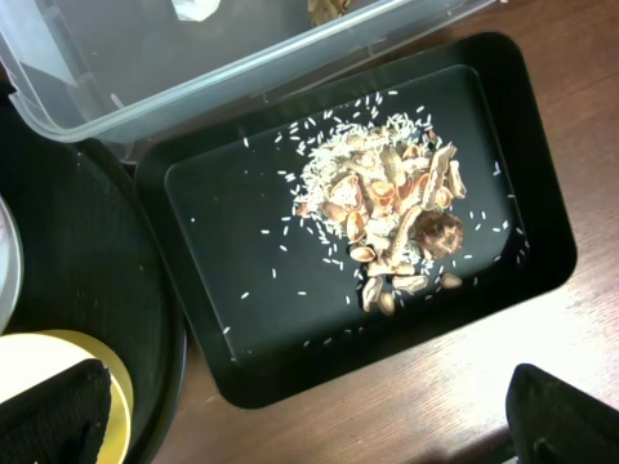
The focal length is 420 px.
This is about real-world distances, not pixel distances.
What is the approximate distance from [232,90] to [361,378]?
23.3 centimetres

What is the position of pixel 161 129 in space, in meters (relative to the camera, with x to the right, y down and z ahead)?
(-0.097, -0.068, 0.274)

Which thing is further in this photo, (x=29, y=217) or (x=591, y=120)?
(x=591, y=120)

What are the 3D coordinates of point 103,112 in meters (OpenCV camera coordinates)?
(-0.141, -0.082, 0.284)

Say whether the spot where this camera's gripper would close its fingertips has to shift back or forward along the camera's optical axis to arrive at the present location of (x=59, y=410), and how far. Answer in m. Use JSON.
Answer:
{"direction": "back", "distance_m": 0.019}

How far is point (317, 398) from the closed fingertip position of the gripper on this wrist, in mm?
253

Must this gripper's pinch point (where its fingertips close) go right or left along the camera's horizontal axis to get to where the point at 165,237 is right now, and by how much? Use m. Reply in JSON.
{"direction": "left", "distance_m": 0.099}

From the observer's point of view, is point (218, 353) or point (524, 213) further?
point (524, 213)

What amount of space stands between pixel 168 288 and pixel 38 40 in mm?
174

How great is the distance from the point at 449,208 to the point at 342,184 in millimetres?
85

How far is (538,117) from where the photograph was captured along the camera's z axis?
0.28 meters

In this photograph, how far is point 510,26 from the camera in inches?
12.70

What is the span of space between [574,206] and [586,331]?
0.348 ft

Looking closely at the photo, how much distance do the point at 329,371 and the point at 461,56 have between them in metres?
0.25

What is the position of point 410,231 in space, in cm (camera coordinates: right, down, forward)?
(7.6, 0.0, 31.5)

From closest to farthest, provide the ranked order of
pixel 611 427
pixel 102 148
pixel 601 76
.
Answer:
pixel 611 427 < pixel 102 148 < pixel 601 76

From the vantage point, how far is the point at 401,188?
312mm

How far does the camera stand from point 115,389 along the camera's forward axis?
0.26 m

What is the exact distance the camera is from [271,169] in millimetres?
307

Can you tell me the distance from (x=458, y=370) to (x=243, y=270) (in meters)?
0.19

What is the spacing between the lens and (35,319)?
29.6cm

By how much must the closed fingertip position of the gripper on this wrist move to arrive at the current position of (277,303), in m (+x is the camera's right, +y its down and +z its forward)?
(-0.023, 0.019, 0.221)

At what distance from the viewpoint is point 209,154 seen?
0.989ft

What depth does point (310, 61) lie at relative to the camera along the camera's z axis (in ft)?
0.84

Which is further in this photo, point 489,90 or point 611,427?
point 489,90

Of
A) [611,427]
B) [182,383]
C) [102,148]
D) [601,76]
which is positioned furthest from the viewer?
[601,76]

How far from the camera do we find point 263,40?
298 mm
